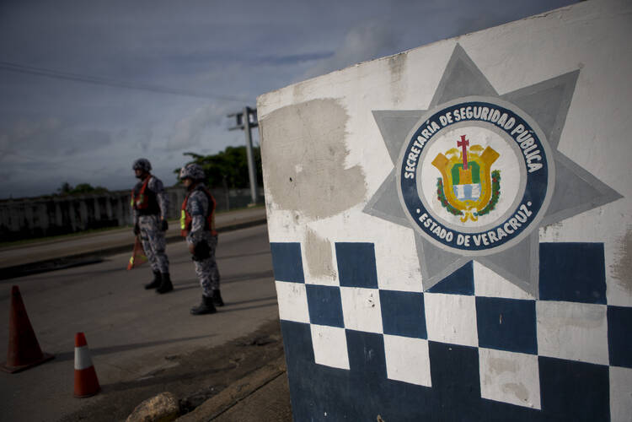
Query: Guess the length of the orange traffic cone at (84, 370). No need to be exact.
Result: Roughly 59 centimetres.
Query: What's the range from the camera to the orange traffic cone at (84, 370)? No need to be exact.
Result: Depth: 432 centimetres.
